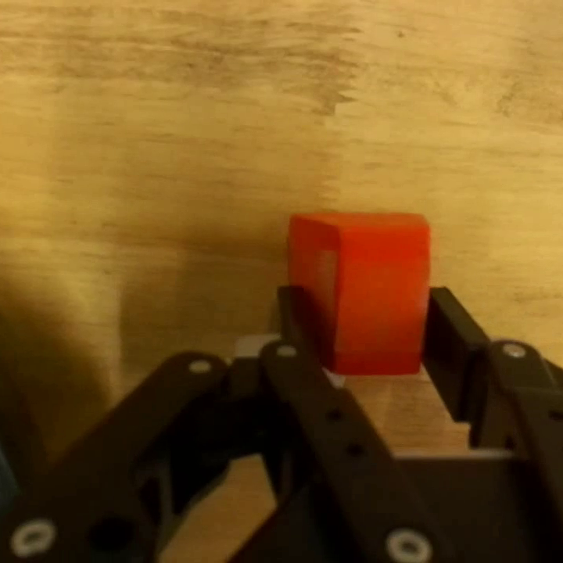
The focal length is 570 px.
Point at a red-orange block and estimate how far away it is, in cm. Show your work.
Position in the image: (360, 252)
Endpoints: (306, 294), (428, 294)
Span in the image = 428 - 306 = 122 px
True span ~ 3.1 cm
Distance = focal length * true span / span in the image = 570 * 3.1 / 122 = 14.5 cm
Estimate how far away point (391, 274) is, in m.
0.140
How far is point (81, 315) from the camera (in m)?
0.170
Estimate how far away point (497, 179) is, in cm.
17.4
